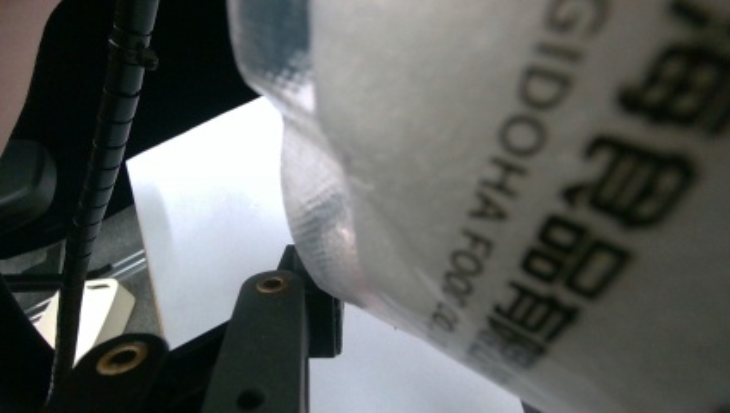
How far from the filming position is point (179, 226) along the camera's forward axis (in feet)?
0.987

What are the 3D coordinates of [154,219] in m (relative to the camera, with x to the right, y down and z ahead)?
(-0.176, 0.011, 0.312)

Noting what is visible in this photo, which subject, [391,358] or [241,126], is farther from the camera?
[241,126]

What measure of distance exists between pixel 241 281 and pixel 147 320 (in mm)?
1033

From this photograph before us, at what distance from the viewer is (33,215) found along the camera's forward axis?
0.748 ft

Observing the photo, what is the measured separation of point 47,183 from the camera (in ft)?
0.777

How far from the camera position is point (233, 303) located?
0.245 meters

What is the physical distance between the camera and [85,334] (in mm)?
976

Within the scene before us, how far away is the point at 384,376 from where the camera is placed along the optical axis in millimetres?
196

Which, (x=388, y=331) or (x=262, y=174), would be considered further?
(x=262, y=174)

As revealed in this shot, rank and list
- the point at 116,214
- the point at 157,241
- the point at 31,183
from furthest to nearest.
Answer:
the point at 116,214, the point at 157,241, the point at 31,183

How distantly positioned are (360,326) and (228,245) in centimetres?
12.3

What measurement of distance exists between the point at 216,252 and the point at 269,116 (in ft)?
0.524

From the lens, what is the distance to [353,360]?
20.4 centimetres

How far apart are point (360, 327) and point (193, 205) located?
18.5cm

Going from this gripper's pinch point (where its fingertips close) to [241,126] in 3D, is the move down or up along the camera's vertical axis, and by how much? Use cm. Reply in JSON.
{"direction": "up", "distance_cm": 8.6}

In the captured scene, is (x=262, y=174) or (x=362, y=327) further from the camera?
(x=262, y=174)

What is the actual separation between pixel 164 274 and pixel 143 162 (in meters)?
0.148

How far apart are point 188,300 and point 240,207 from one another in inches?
3.19

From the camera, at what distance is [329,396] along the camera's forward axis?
0.639ft

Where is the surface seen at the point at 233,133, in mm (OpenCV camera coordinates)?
(-129, -71, 368)

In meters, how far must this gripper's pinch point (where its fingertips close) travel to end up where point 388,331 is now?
0.118

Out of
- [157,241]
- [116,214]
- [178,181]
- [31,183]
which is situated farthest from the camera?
[116,214]

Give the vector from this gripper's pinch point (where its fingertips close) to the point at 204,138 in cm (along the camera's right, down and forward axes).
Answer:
(-16.8, -7.4, 25.8)

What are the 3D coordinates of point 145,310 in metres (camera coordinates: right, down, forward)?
(-0.651, 0.311, 1.106)

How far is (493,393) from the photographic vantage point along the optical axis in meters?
0.180
